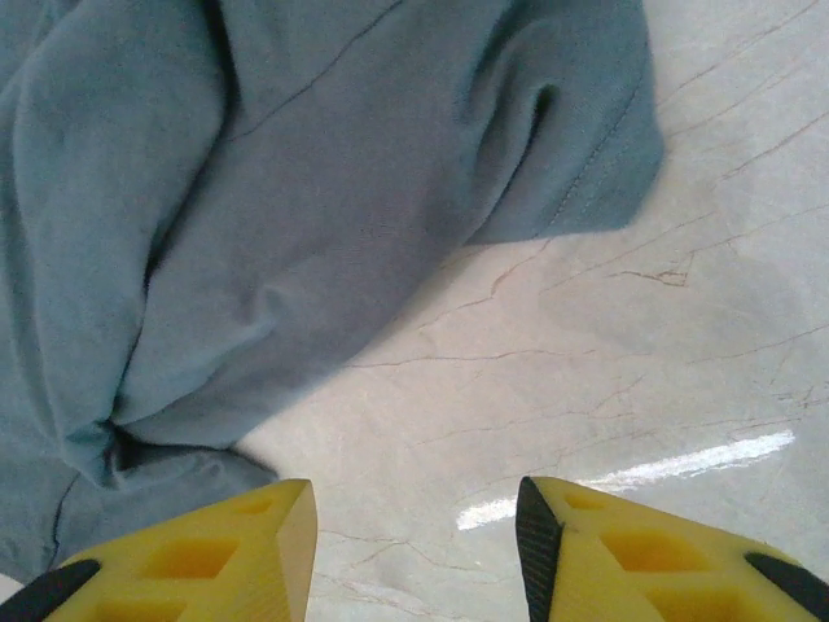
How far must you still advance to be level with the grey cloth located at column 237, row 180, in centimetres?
12.5 centimetres.
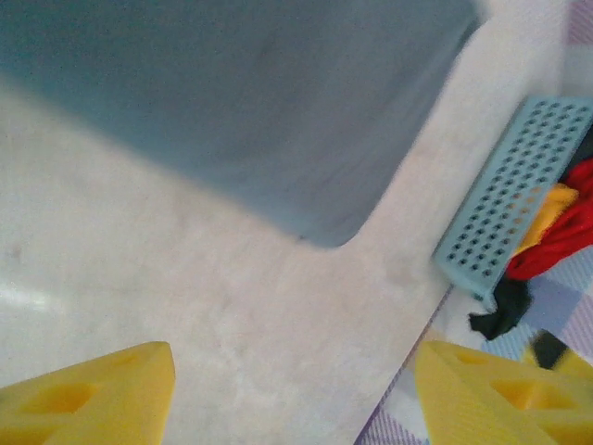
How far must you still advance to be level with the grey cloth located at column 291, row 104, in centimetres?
15.6 centimetres.
